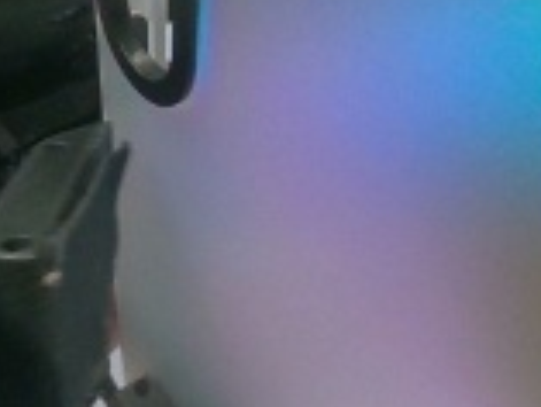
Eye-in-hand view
Distance between the point at (253, 291) and the point at (53, 98) please
a: 19 centimeters
b: 9 centimeters

b: 9 centimeters

What's the difference between how far the point at (53, 98) is and how far the point at (263, 267) is from the camera?
a: 4 centimeters
b: 8 centimeters

b: 8 centimeters

the depth at the point at (236, 367)?
a: 25 centimeters
b: 6 centimeters
c: 15 centimeters
d: 10 centimeters

d: 10 centimeters

need distance the point at (263, 267) to the point at (201, 236)

1 centimeter

